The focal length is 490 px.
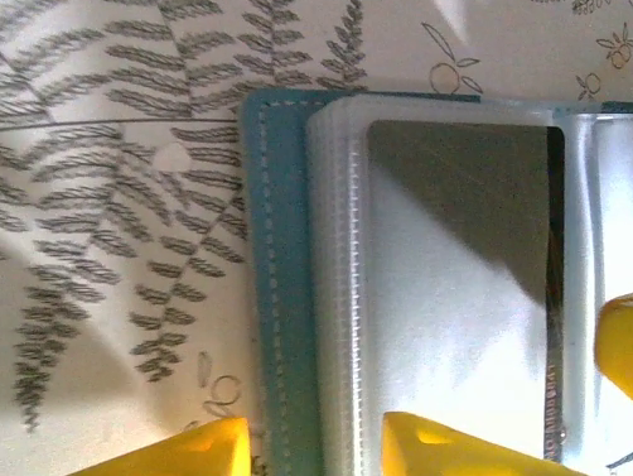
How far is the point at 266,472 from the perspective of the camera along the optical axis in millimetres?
102

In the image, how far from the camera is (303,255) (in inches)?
4.06

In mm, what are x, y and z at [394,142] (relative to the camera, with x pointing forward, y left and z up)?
(99, -15, 19)

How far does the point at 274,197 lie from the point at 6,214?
4.8cm

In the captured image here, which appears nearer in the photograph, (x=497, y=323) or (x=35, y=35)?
(x=35, y=35)

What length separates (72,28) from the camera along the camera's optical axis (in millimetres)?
87

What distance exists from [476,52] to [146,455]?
0.115 meters

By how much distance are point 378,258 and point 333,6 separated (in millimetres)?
56

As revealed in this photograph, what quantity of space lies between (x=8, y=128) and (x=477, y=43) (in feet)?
0.347

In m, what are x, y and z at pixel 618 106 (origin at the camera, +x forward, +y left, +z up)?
(0.146, -0.088, 0.038)

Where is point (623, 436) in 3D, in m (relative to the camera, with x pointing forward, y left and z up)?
(0.145, -0.092, -0.059)

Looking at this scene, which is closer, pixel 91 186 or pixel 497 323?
pixel 91 186

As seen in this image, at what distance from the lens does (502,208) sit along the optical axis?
0.109m

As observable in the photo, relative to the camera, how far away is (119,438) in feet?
0.296

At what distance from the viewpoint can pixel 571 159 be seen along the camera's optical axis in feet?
0.410

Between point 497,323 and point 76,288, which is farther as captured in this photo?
point 497,323

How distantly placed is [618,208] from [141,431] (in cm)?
13.4

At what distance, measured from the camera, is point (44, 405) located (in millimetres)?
85

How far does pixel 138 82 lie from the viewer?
92 mm

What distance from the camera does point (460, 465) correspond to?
7.0 centimetres

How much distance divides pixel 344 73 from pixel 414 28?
0.022 m
